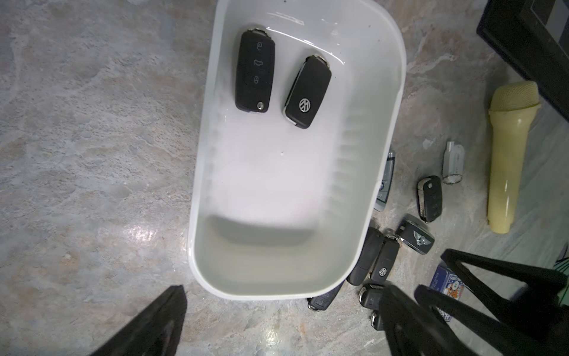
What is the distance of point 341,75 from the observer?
22.4 cm

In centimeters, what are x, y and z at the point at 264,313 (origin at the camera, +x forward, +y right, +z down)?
(26.2, -2.2, 16.4)

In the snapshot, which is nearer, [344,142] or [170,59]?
[170,59]

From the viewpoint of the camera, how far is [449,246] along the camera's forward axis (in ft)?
1.139

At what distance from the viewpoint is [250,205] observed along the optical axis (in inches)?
8.87

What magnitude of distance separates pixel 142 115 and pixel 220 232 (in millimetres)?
129

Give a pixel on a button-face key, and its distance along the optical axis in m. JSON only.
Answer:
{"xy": [255, 70], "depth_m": 0.183}

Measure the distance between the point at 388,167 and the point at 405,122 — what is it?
63 mm

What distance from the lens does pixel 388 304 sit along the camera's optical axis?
0.087m

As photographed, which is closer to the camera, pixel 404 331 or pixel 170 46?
pixel 404 331

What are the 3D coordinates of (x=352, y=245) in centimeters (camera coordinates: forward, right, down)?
(21.1, 7.6, 6.4)

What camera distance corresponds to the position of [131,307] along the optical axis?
0.210m

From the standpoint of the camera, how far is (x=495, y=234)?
0.382 meters

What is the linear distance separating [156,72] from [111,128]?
6.0 centimetres

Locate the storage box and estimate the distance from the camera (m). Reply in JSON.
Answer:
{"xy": [397, 102], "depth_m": 0.179}

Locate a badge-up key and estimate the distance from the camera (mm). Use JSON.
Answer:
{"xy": [308, 92], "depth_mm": 202}

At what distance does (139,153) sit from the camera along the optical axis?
0.603 ft

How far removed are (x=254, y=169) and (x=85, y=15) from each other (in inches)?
6.92

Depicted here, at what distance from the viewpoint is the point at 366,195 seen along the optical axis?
0.660 feet

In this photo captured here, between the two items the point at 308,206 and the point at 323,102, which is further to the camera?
the point at 308,206
